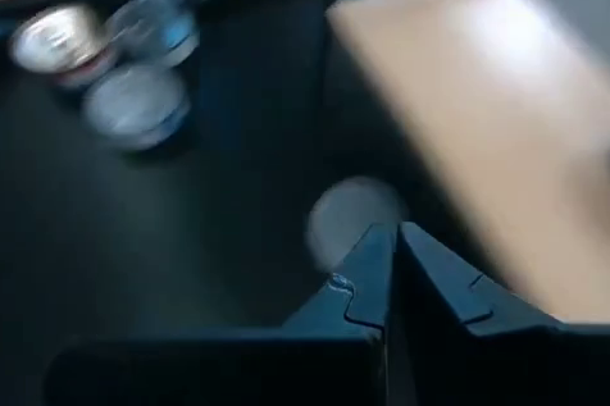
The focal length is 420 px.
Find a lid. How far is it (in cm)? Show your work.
Pixel: (137, 96)
Endpoints: (94, 126), (174, 73)
Size in the image = sqrt((174 - 94)**2 + (126 - 73)**2) = 96 px
True size ~ 9.6 cm
Depth = focal length * true size / size in the image = 420 * 9.6 / 96 = 42.0 cm
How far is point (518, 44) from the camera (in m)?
0.378
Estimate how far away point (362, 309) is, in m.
0.064
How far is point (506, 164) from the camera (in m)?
0.313
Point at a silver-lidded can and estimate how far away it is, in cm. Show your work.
Pixel: (63, 49)
Endpoints: (32, 71), (100, 23)
Size in the image = sqrt((100 - 32)**2 + (71 - 23)**2) = 83 px
True size ~ 8.2 cm
Depth = focal length * true size / size in the image = 420 * 8.2 / 83 = 41.5 cm
